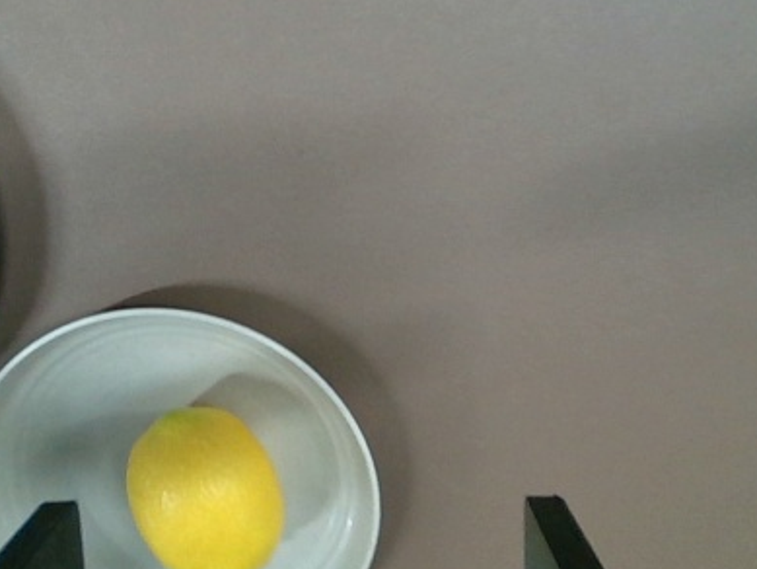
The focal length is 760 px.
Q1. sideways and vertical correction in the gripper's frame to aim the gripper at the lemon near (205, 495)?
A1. left by 48 mm; down by 60 mm

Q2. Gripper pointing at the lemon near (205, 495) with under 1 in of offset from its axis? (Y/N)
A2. N

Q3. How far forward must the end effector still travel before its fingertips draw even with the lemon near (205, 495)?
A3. 131 mm

